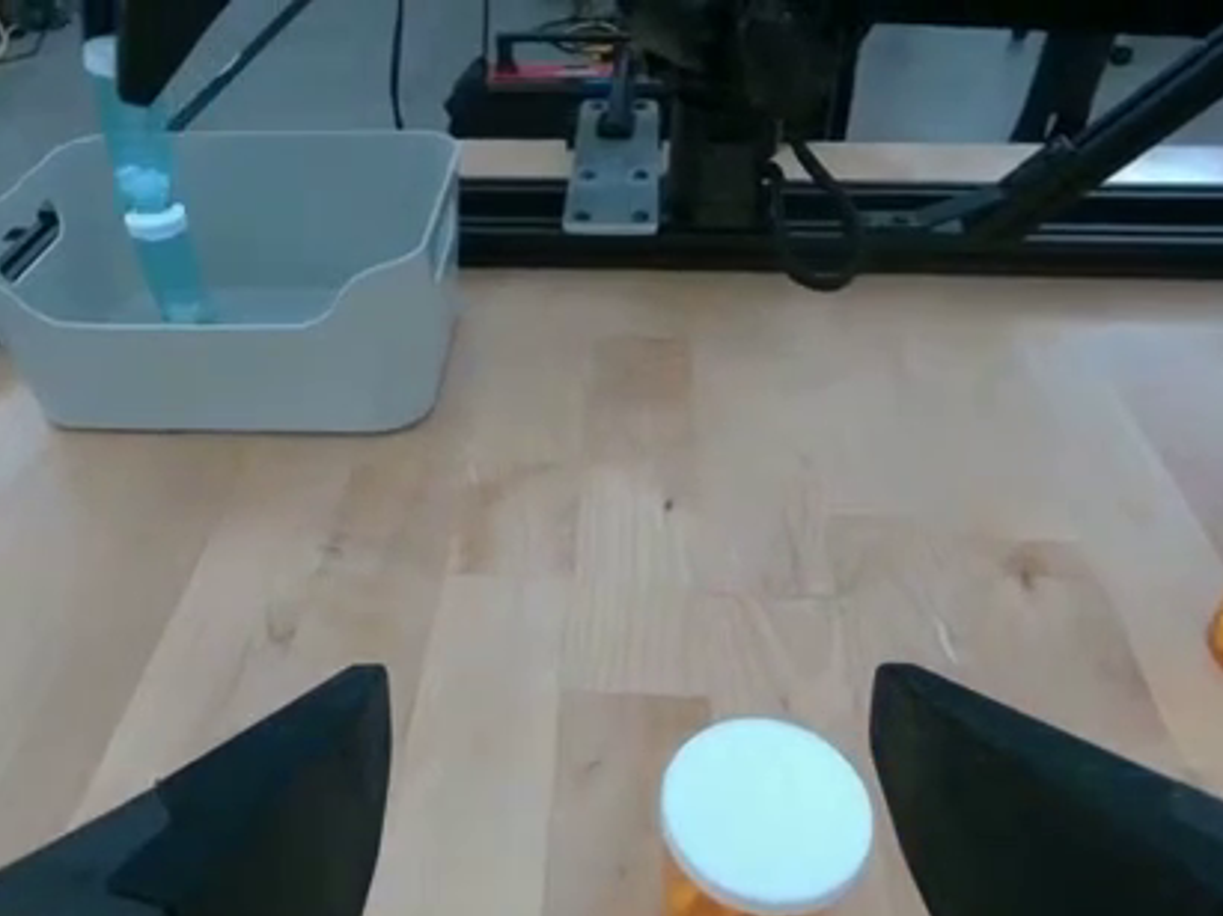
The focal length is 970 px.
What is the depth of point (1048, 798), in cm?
7.5
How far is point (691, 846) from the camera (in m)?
0.199
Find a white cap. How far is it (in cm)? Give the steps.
Position in the image: (763, 792)
Opposite edges: (662, 816), (870, 816)
Apparent size = 870 - 662 = 208 px
Real size ≈ 4.4 cm
Distance = focal length × real size / apparent size = 970 × 4.4 / 208 = 20.5 cm
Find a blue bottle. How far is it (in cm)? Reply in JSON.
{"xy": [162, 233], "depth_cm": 40.7}
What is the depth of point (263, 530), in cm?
37.2
